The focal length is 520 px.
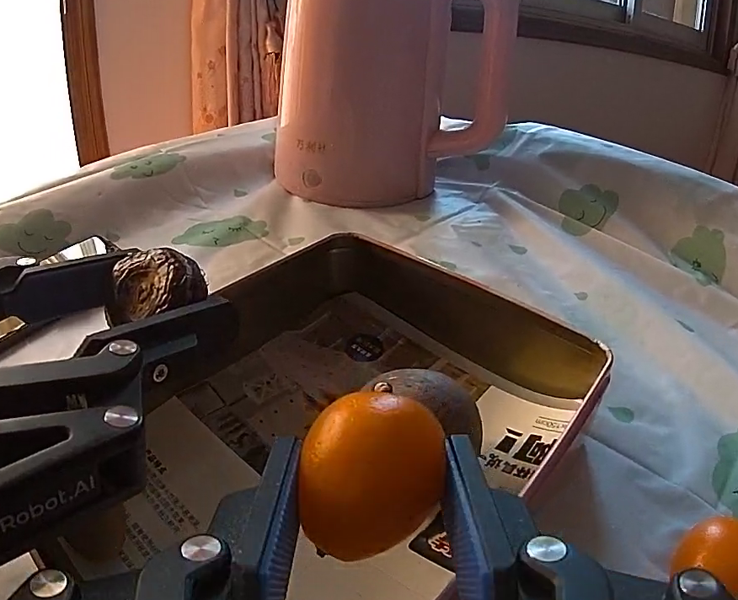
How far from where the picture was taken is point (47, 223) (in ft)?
1.080

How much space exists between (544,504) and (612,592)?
12.7 centimetres

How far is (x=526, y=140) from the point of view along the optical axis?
1.373ft

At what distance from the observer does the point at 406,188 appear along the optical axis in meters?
0.406

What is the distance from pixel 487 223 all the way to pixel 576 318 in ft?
0.381

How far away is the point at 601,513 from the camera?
0.574 feet

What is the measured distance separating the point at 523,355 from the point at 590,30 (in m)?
1.504

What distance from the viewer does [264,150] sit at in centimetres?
45.6

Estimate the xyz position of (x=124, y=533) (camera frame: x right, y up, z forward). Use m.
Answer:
(-0.083, -0.078, 0.148)

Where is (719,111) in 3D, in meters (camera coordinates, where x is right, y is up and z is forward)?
(1.519, 0.829, 1.760)

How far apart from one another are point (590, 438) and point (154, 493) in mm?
183

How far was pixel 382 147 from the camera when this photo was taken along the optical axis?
382mm

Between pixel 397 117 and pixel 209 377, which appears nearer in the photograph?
pixel 209 377

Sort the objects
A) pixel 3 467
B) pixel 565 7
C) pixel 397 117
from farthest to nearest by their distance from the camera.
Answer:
pixel 565 7, pixel 397 117, pixel 3 467

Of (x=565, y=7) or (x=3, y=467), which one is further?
(x=565, y=7)

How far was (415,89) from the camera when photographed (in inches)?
14.36

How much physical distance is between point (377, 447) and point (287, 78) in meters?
0.356

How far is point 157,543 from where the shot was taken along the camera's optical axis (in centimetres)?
15.8

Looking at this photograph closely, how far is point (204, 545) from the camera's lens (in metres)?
0.075

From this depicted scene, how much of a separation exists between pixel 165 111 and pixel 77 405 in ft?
3.278

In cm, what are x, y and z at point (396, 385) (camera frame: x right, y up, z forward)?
(0.9, -2.8, 17.1)

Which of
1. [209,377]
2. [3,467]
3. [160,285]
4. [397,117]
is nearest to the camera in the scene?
[3,467]

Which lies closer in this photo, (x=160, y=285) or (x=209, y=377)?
(x=160, y=285)
